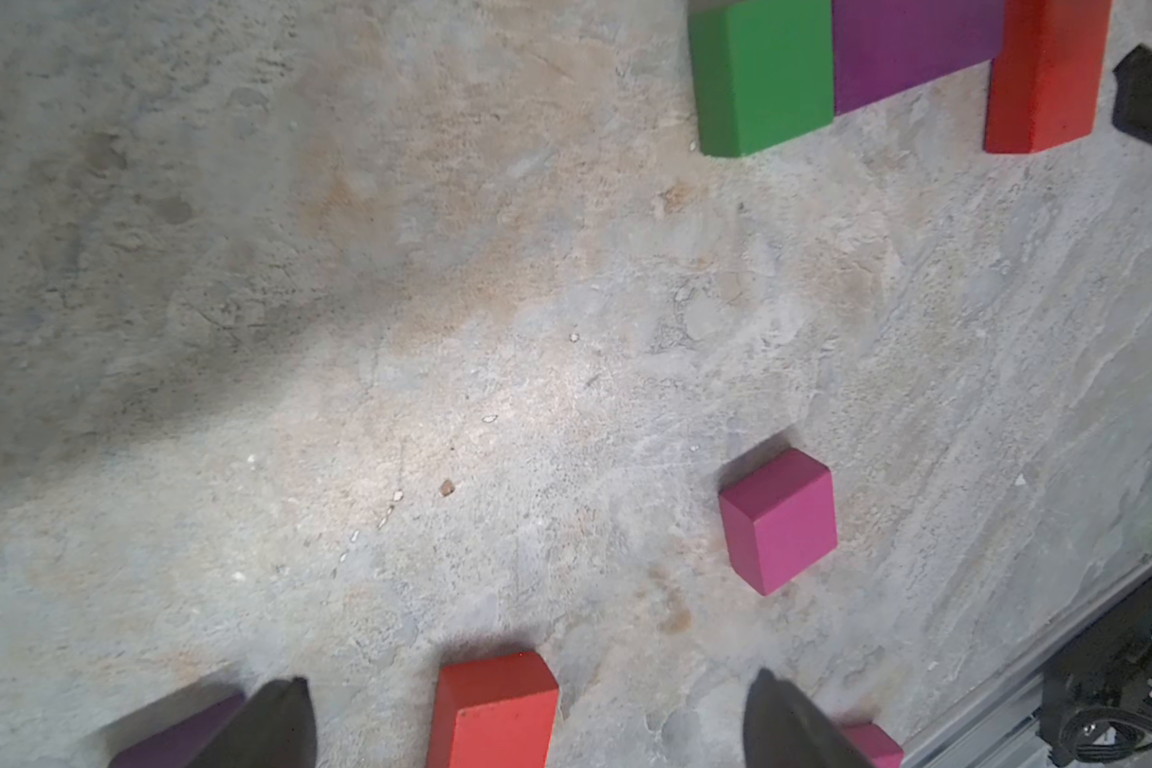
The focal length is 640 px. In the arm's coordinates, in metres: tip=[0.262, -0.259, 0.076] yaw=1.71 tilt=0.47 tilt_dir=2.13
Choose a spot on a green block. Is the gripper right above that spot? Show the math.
Green block: pixel (762, 44)
Where the gripper would land: (421, 498)
Error right in the picture: about 0.075 m
Error up in the picture: about 0.095 m
Picture right, in the arm's axes = (cos(yaw), sin(yaw)) = (cos(1.71), sin(1.71)) = (-0.139, 0.990)
Picture up, in the arm's axes = (-sin(yaw), cos(yaw)) = (-0.990, -0.139)
Move = error right * picture right + error up * picture up = 0.075 * (-0.139, 0.990) + 0.095 * (-0.990, -0.139) = (-0.104, 0.061) m
New position = tip + move = (0.262, -0.259) + (-0.104, 0.061) = (0.158, -0.198) m
Distance to move = sqrt((-0.104)^2 + 0.061^2) = 0.121 m
Lined up (within 0.02 m)? 0.121 >= 0.02, so no
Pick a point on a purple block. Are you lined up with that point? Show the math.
Purple block: pixel (921, 9)
Where the gripper would land: (421, 498)
Error right in the picture: about 0.120 m
Error up in the picture: about 0.103 m
Picture right, in the arm's axes = (cos(yaw), sin(yaw)) = (cos(1.71), sin(1.71)) = (-0.139, 0.990)
Picture up, in the arm's axes = (-sin(yaw), cos(yaw)) = (-0.990, -0.139)
Move = error right * picture right + error up * picture up = 0.120 * (-0.139, 0.990) + 0.103 * (-0.990, -0.139) = (-0.119, 0.104) m
New position = tip + move = (0.262, -0.259) + (-0.119, 0.104) = (0.143, -0.155) m
Distance to move = sqrt((-0.119)^2 + 0.104^2) = 0.158 m
Lined up (within 0.02 m)? 0.158 >= 0.02, so no
